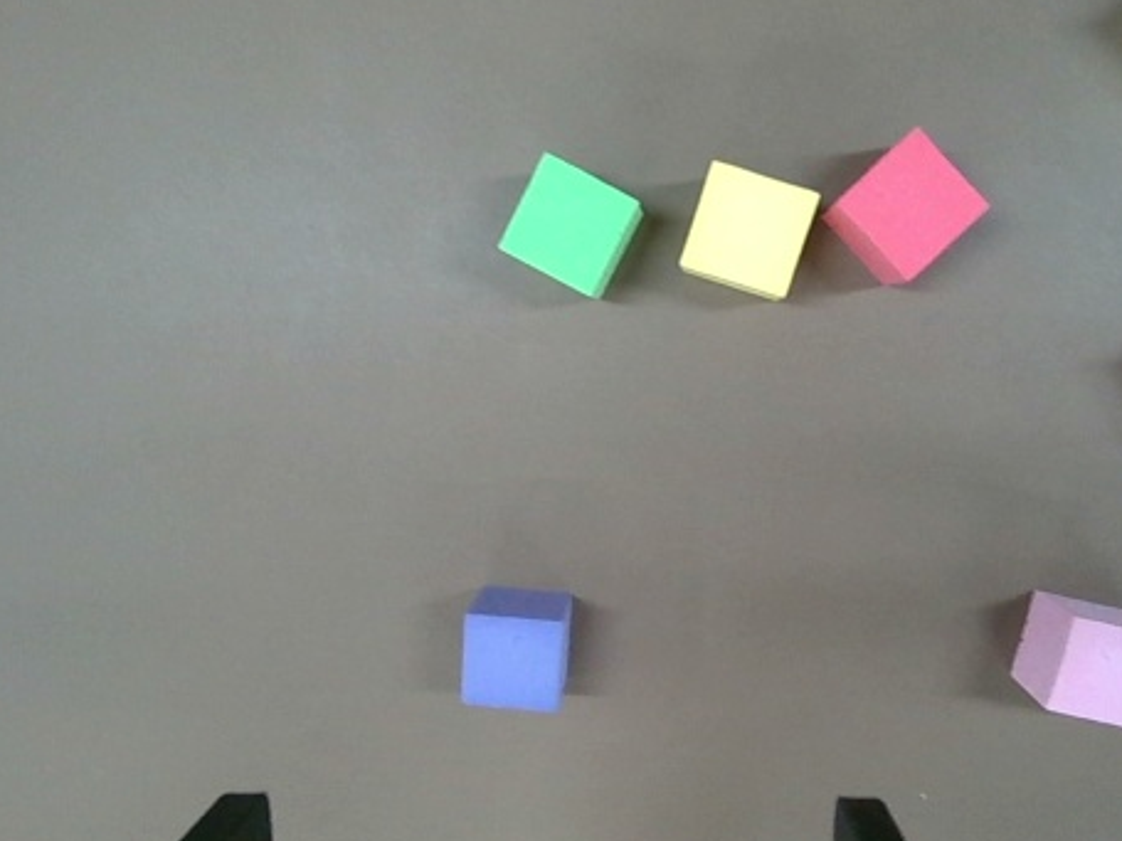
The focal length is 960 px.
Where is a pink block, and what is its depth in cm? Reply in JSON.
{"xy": [1088, 659], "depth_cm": 56.4}
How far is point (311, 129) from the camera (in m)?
0.600
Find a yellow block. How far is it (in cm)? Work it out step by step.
Pixel: (755, 220)
Endpoints: (732, 284), (766, 179)
Size in the image = √((766 - 732)² + (284 - 179)²) = 110 px
Real size ≈ 6.1 cm
Distance = focal length · real size / size in the image = 960 · 6.1 / 110 = 53.2 cm
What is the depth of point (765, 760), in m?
0.649
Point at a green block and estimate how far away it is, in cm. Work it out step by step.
Pixel: (573, 223)
Endpoints: (521, 201), (623, 251)
Size in the image = √((623 - 521)² + (251 - 201)²) = 114 px
Real size ≈ 6.4 cm
Distance = focal length · real size / size in the image = 960 · 6.4 / 114 = 53.9 cm
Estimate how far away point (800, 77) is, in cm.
57.9
